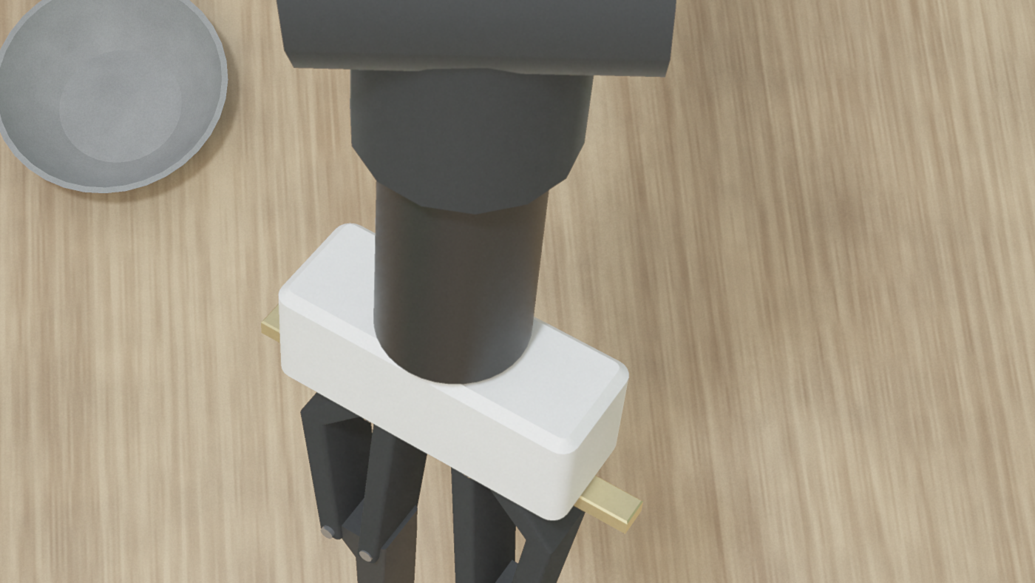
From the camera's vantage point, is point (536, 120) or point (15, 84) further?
point (15, 84)

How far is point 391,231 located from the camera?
0.49 metres

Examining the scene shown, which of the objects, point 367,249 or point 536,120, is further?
point 367,249

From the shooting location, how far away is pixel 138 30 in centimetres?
100.9

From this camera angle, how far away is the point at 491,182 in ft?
1.48

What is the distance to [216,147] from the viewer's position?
99.9 centimetres

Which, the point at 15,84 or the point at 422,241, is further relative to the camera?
the point at 15,84

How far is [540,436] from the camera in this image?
1.703 ft

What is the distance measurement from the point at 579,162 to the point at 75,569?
316 mm

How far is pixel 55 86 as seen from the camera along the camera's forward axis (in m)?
1.00

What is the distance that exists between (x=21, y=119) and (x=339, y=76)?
160 mm

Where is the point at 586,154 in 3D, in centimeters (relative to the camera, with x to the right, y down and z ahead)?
(3.5, -6.9, 99.7)

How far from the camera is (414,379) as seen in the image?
20.93 inches

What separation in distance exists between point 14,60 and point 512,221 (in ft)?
1.89

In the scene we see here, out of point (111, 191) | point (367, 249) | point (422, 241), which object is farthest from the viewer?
point (111, 191)

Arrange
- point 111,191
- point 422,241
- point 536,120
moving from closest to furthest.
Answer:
1. point 536,120
2. point 422,241
3. point 111,191

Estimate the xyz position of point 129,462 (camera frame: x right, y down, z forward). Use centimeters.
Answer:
(-18.6, 8.2, 94.8)

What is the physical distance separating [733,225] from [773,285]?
0.121ft

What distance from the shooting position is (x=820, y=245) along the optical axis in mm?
981

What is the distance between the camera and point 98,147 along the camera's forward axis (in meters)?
0.99

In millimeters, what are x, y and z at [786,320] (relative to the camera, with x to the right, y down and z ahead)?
(132, 14, 969)

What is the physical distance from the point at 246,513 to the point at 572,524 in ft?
1.30

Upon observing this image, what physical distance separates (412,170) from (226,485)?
51.9cm
